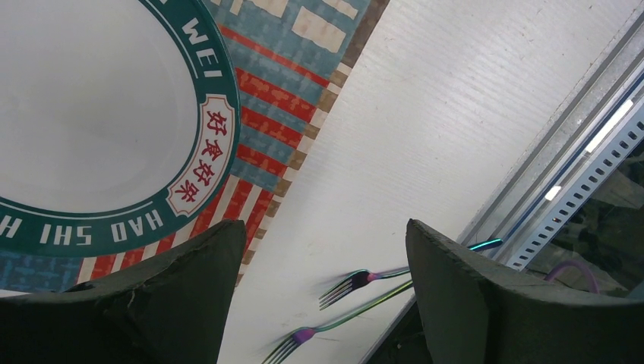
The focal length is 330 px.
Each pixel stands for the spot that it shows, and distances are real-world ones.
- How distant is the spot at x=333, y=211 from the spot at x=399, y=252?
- 9.1 cm.
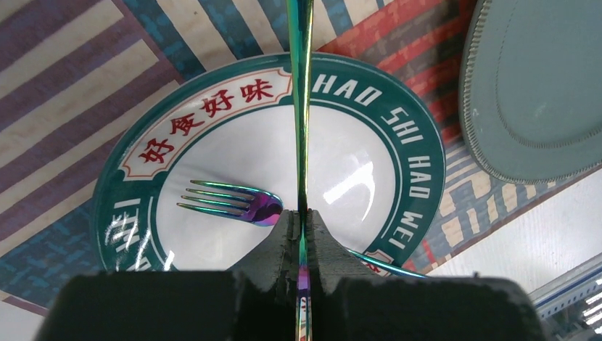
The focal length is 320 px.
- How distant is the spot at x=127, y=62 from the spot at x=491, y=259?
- 34.6 cm.
